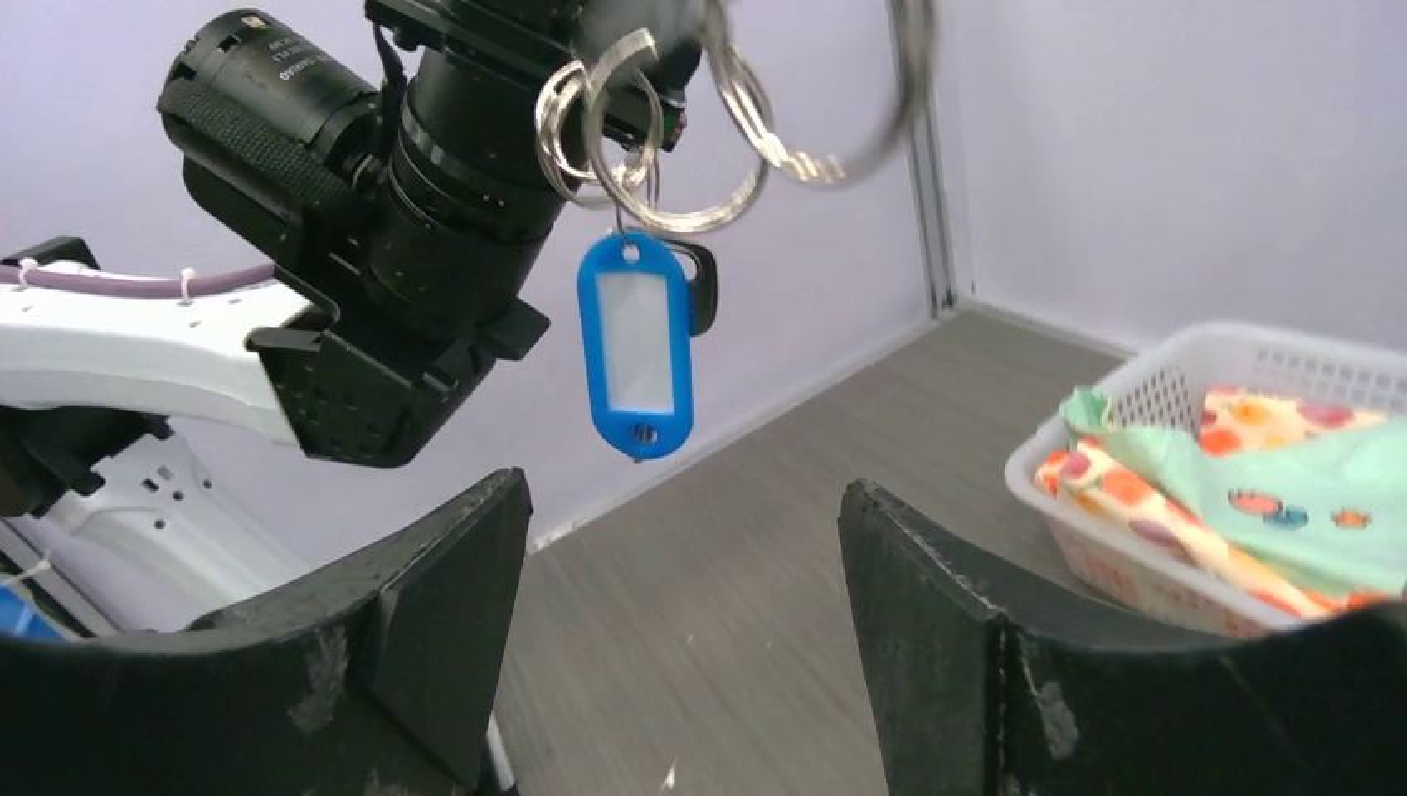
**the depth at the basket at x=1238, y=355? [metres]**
approximately 0.569 m

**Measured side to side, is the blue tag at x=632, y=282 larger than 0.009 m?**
yes

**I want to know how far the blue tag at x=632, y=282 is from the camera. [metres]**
approximately 0.133 m

